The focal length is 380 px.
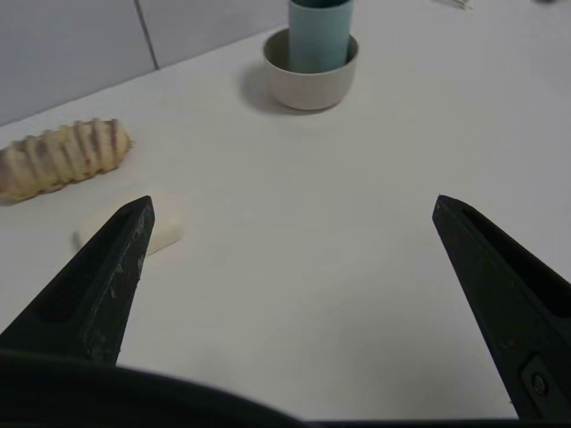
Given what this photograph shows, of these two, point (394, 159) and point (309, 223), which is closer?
point (309, 223)

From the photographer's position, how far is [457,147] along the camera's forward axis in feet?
1.355

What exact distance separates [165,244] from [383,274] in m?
0.194

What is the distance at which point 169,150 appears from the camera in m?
0.425

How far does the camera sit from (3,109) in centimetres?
45.2

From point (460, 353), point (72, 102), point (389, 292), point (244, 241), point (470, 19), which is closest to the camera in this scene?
point (460, 353)

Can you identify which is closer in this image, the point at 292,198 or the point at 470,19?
the point at 292,198

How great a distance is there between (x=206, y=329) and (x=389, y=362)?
0.461 ft

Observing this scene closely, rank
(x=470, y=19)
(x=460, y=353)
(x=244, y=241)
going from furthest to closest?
(x=470, y=19) → (x=244, y=241) → (x=460, y=353)

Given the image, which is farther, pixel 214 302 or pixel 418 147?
pixel 418 147

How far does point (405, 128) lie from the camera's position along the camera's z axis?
0.433 metres

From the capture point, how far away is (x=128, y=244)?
0.093 metres

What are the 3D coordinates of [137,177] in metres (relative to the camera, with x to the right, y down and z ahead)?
(-0.159, -0.039, 0.400)

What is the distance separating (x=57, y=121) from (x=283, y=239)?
34.3cm

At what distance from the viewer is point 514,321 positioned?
8.4 cm

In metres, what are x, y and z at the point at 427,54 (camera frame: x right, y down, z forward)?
(0.187, -0.212, 0.518)

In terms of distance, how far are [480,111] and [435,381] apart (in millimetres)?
311

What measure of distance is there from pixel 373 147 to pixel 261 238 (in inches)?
6.38

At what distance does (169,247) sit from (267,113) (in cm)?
20.6

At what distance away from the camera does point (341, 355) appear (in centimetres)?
28.8

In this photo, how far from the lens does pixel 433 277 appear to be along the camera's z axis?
324 millimetres

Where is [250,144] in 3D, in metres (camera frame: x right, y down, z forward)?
(-0.040, -0.078, 0.426)

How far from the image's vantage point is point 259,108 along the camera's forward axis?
1.523ft
